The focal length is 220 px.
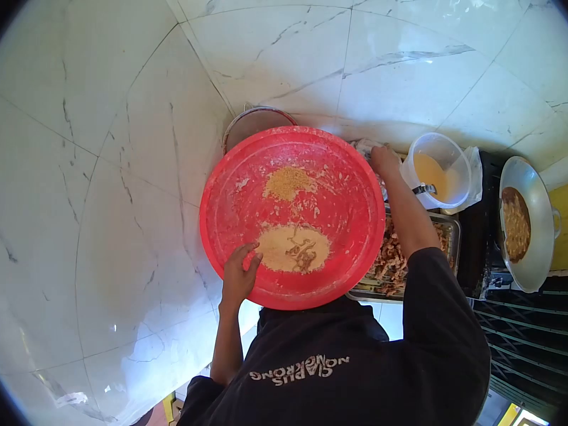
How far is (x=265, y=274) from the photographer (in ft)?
1.989

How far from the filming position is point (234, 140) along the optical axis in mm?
648

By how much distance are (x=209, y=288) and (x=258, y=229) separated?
23.8 cm

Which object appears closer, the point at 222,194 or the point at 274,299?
the point at 274,299

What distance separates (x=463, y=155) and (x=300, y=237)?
0.544 m

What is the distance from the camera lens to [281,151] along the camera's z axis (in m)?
0.602

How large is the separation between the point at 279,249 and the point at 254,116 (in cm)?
39.9

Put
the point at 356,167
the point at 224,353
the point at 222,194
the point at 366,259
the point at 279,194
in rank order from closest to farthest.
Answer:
1. the point at 224,353
2. the point at 366,259
3. the point at 356,167
4. the point at 222,194
5. the point at 279,194

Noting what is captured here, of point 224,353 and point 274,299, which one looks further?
point 274,299

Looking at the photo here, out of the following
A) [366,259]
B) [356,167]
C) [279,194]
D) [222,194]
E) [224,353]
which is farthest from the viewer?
[279,194]

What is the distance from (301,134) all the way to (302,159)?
0.361 ft

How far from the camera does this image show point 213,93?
1.538 feet

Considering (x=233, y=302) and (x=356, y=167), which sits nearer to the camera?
(x=233, y=302)

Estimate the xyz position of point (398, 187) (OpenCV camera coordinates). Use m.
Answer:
(0.233, -0.051, 0.402)

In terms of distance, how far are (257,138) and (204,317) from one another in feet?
1.759

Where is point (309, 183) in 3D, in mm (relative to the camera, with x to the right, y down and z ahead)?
(78, -92, 661)

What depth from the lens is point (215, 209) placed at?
0.556m

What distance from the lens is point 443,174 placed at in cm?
52.9

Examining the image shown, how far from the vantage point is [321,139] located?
1.711 feet

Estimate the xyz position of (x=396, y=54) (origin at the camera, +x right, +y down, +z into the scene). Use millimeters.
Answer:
(210, -299, 288)

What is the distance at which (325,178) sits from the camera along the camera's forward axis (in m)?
0.640

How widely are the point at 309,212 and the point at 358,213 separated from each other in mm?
147

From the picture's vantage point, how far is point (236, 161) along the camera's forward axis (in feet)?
1.837
